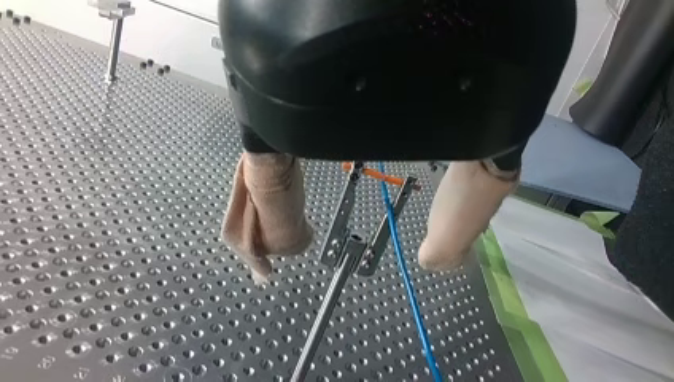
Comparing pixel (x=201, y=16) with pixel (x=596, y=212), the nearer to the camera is pixel (x=596, y=212).
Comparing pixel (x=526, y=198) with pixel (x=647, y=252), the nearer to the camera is pixel (x=647, y=252).
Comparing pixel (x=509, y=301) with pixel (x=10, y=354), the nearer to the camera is pixel (x=10, y=354).
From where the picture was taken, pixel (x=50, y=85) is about 610 millimeters away.
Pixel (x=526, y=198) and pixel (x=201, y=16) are 810 millimeters apart.
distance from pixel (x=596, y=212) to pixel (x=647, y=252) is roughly 164 millimeters
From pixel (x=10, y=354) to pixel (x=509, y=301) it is 443 millimeters.
